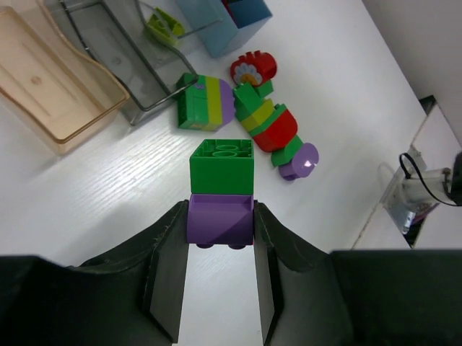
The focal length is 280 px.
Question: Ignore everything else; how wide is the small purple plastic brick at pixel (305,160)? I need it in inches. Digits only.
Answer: 1.4

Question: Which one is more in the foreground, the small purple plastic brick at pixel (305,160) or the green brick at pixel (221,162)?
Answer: green brick

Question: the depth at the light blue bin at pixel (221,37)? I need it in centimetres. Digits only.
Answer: 37.4

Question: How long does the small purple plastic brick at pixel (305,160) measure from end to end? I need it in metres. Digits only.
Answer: 0.066

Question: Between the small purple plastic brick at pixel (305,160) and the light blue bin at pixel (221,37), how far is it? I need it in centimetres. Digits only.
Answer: 20.9

